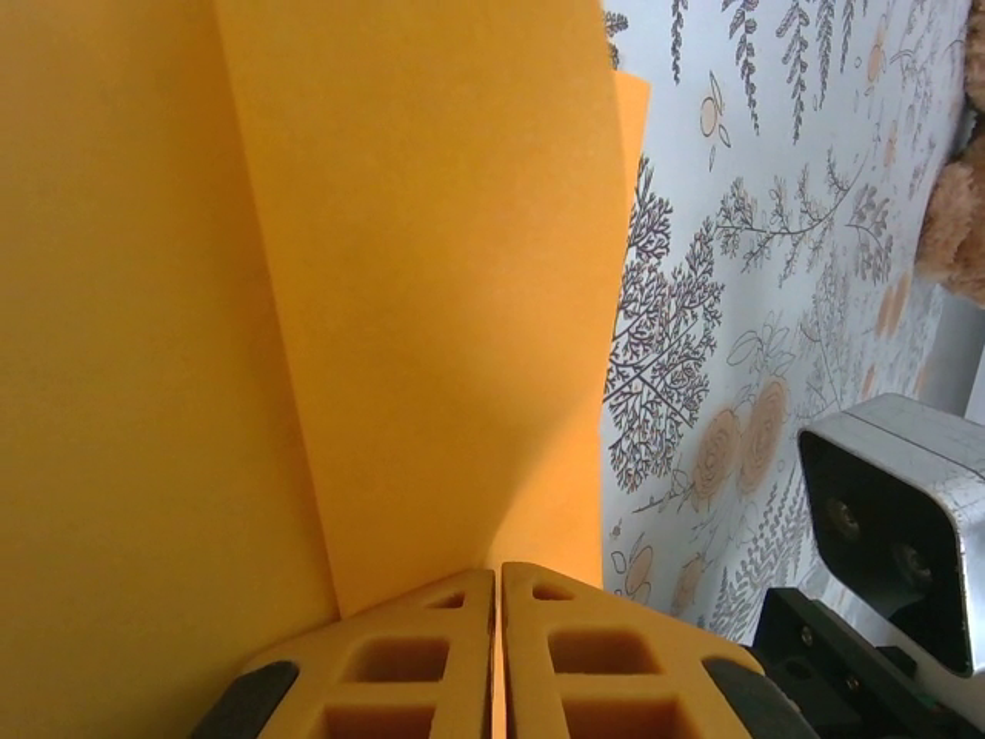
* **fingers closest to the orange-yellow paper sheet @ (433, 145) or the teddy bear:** orange-yellow paper sheet
